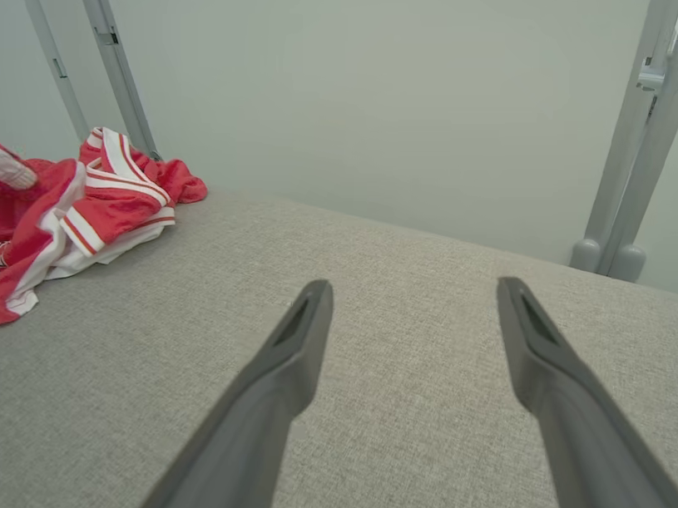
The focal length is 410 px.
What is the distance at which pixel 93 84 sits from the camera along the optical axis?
0.85 m

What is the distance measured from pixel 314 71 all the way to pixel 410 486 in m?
0.63

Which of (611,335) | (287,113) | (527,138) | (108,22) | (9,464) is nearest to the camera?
(9,464)

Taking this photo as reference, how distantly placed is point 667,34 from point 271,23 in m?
0.55

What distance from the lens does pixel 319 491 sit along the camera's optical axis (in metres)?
0.18

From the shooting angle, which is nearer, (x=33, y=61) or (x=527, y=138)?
(x=527, y=138)

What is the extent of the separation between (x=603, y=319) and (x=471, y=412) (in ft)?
0.43

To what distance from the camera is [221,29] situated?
72.1 centimetres

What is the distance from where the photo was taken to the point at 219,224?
411mm

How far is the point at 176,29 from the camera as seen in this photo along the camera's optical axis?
0.77 m

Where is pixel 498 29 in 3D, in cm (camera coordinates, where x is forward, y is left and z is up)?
(49.6, -20.2, 28.6)

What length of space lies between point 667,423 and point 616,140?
41.6cm

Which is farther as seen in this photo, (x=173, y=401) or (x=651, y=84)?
(x=651, y=84)

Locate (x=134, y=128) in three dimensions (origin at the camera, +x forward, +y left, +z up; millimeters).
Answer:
(945, 436, 271)

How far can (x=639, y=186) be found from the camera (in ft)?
1.60

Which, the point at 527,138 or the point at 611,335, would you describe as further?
the point at 527,138

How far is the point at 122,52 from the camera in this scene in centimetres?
87.2

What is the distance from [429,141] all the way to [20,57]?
0.70 meters

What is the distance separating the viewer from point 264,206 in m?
0.45

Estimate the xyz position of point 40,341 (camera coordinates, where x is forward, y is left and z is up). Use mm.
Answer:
(290, 193, -57)

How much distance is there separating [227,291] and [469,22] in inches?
17.97

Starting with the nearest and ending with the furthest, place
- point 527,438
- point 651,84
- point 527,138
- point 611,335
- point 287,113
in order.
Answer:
point 527,438 < point 611,335 < point 651,84 < point 527,138 < point 287,113

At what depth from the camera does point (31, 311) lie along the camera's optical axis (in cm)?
32.0
